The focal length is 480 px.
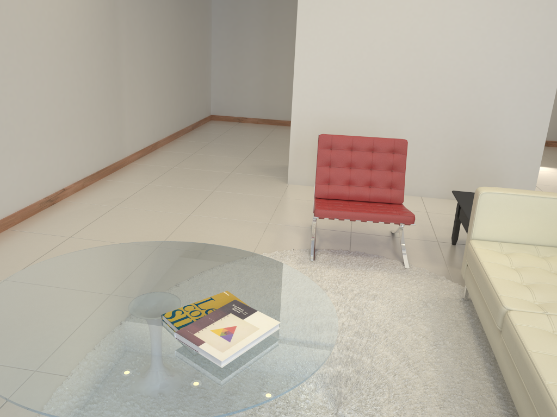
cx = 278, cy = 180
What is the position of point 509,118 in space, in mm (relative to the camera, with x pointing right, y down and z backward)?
(2233, -601, -4656)

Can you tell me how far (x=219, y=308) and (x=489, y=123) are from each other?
147 inches

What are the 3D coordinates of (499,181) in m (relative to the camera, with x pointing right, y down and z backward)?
(2.22, 0.02, -4.84)

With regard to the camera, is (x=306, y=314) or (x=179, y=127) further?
(x=179, y=127)

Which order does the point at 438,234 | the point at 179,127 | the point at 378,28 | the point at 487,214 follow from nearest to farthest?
the point at 487,214
the point at 438,234
the point at 378,28
the point at 179,127

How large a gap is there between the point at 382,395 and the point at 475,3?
370 cm

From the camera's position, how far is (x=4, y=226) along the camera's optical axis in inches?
145

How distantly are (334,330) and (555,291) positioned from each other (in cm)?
114

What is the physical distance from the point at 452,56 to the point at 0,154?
399 centimetres

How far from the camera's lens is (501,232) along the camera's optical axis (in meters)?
2.82

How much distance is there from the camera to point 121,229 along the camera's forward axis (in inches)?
151

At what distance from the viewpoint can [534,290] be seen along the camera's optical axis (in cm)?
230

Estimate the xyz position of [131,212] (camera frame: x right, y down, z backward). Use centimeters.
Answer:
(-128, 28, -421)

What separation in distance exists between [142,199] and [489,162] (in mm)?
3409

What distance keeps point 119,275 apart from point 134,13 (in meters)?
4.04

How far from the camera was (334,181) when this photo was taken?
12.4 ft

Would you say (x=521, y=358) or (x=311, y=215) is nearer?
(x=521, y=358)

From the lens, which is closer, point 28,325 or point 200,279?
point 28,325

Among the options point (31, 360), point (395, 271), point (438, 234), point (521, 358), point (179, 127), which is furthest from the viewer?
point (179, 127)

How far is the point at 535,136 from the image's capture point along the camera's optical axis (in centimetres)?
466

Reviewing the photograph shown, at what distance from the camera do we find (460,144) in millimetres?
4799

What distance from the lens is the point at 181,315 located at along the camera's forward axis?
196cm

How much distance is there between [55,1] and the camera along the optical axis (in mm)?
4065
